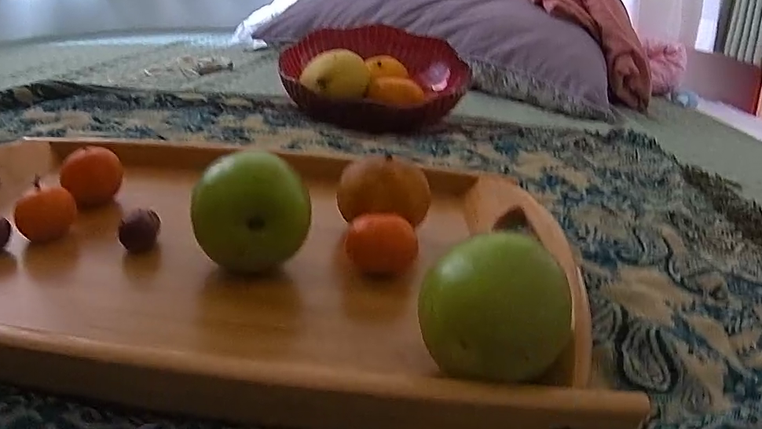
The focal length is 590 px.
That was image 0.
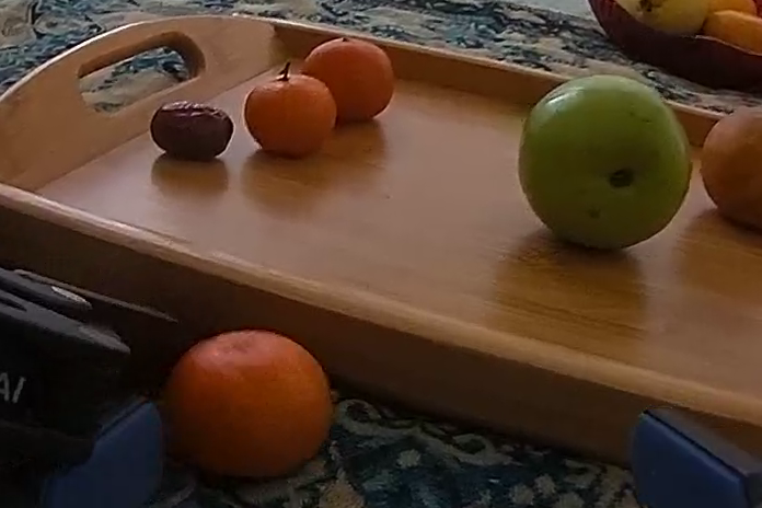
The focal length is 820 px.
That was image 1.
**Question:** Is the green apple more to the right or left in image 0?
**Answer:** Left.

